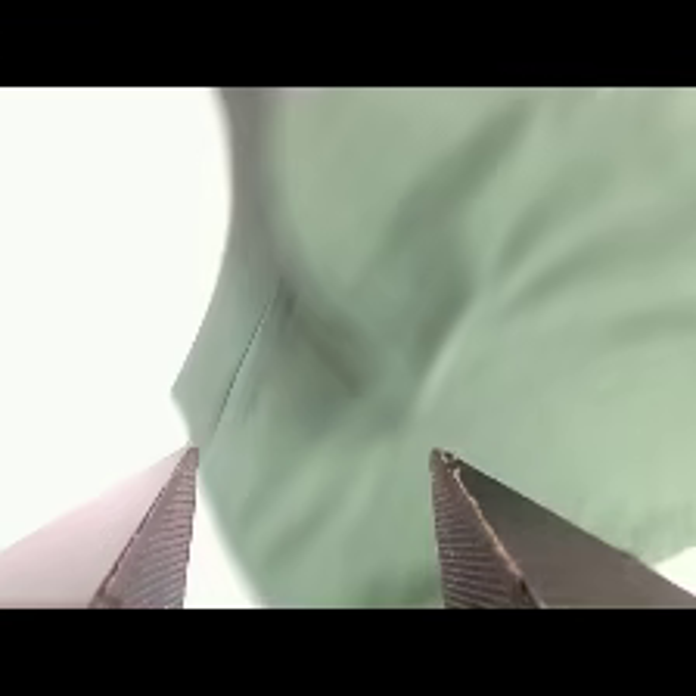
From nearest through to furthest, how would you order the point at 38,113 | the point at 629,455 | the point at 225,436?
1. the point at 38,113
2. the point at 225,436
3. the point at 629,455

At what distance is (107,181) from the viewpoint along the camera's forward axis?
0.759 ft

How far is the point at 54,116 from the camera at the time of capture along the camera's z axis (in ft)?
0.714

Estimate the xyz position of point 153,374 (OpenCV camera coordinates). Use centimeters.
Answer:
(-6.0, 0.5, 26.3)

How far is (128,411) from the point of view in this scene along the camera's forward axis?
0.866 feet

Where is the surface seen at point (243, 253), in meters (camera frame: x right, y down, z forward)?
(-0.028, -0.038, 0.262)

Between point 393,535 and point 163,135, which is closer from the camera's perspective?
point 163,135

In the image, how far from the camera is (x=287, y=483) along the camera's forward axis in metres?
0.312

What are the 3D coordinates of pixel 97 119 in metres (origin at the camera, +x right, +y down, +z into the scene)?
(-0.068, -0.072, 0.224)

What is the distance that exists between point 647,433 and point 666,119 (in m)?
0.181

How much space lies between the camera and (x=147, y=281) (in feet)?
0.819

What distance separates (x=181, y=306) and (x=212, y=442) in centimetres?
5.7

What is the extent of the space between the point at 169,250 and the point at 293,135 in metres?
0.058

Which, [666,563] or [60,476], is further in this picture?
[666,563]

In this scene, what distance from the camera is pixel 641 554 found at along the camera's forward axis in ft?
1.554

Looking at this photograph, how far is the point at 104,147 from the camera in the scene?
8.96 inches

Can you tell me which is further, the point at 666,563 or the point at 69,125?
the point at 666,563

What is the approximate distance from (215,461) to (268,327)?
5.7 cm

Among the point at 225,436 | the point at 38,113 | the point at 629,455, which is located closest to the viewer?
the point at 38,113

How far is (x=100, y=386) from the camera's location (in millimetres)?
255

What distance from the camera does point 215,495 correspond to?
0.968 feet

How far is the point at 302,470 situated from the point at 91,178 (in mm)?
147

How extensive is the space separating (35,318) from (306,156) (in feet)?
0.345
